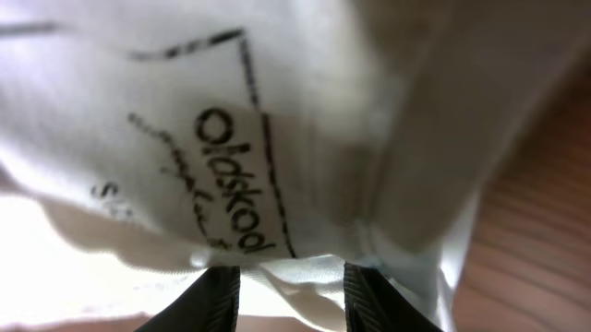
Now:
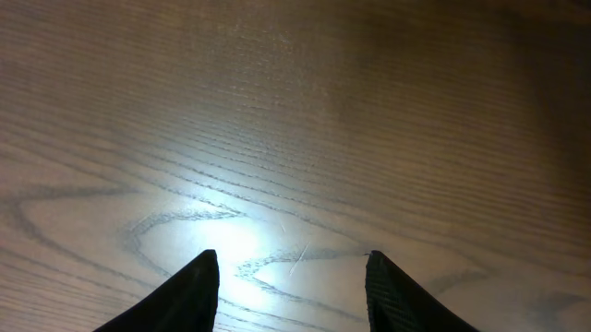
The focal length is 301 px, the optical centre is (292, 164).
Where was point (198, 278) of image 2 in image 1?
on the gripper
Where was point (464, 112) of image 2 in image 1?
out of view
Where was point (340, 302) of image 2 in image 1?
out of view
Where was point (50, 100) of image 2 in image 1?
out of view
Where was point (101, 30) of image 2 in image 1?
out of view
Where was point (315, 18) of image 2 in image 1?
out of view
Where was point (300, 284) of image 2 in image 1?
out of view
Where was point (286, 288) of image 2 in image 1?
out of view
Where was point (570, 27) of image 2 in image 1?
out of view
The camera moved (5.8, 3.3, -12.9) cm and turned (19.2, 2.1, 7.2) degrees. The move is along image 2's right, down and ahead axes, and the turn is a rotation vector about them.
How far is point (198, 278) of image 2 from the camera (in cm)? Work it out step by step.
Match in image 1: it moves with the camera, so can't triangulate
Depth ≈ 7.5 cm
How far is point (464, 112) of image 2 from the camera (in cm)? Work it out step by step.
Match in image 1: out of view, so can't triangulate
Depth ≈ 20.8 cm
